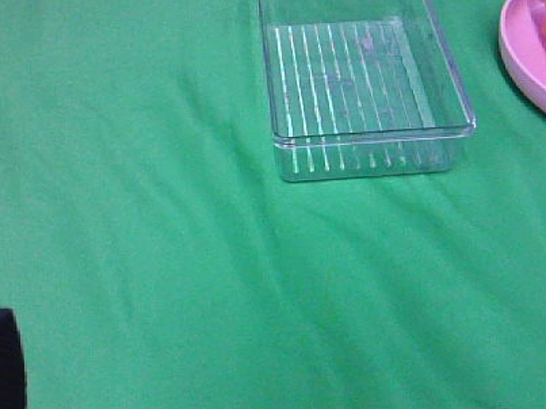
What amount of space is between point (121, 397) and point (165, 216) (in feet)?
0.398

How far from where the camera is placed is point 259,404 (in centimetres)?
36.7

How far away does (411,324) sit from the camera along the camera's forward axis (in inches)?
15.46

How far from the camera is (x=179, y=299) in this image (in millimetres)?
405

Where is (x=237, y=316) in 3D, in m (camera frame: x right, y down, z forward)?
(-0.021, 0.066, 0.397)

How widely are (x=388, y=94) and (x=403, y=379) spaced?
0.746 feet

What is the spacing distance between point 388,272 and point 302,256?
5.4 cm

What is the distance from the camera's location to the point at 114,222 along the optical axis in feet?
1.442

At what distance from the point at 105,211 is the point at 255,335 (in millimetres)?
134

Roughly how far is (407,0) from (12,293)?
14.69 inches

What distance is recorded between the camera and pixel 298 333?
390 millimetres

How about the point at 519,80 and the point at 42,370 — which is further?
the point at 519,80

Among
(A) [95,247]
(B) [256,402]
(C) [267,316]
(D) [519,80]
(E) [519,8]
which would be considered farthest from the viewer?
(E) [519,8]

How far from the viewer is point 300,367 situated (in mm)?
378

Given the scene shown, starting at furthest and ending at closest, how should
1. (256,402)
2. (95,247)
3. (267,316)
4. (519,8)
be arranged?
(519,8), (95,247), (267,316), (256,402)

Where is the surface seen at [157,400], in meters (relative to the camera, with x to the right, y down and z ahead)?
(-0.062, 0.105, 0.369)

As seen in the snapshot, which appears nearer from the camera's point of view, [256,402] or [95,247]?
[256,402]

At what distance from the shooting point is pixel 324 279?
0.411 metres

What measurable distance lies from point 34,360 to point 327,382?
16.3 centimetres

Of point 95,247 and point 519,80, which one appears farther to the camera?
point 519,80

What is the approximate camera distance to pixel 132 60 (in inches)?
21.09

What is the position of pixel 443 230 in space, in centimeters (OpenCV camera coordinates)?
(11.1, 1.7, 43.3)

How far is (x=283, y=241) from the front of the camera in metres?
0.429
